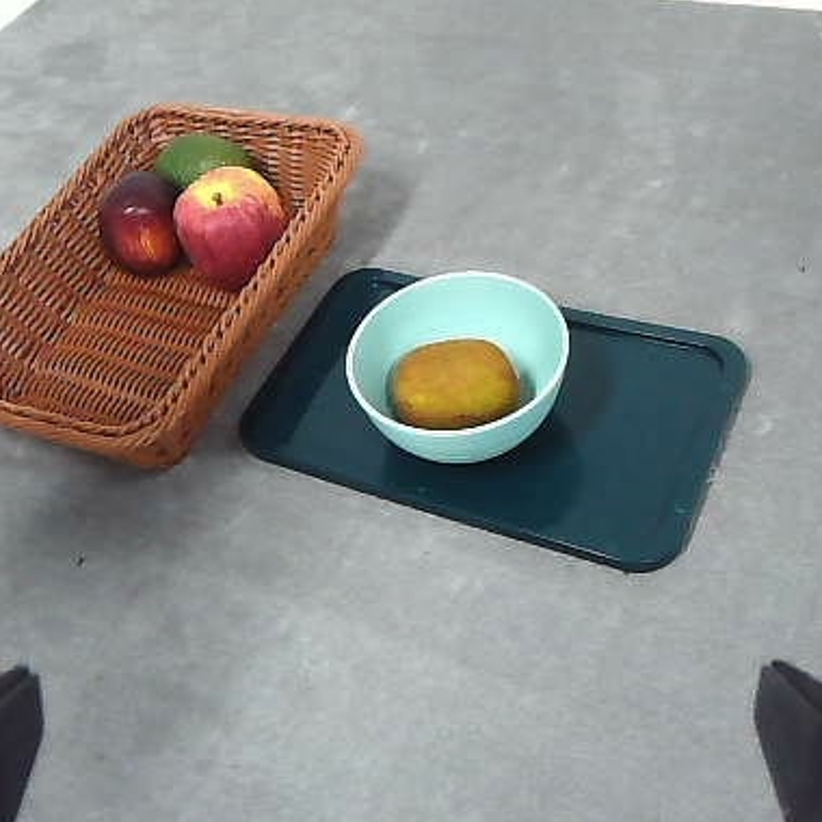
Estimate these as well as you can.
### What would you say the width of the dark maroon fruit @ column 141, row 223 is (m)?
0.050 m

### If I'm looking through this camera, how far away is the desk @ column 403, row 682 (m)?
0.473 m

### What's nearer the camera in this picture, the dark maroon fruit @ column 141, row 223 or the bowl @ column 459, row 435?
the bowl

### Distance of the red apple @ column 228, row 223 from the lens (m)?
0.606 m

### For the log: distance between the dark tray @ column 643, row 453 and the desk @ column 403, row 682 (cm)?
18.1 cm

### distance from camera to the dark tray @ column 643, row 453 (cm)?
52.8 cm

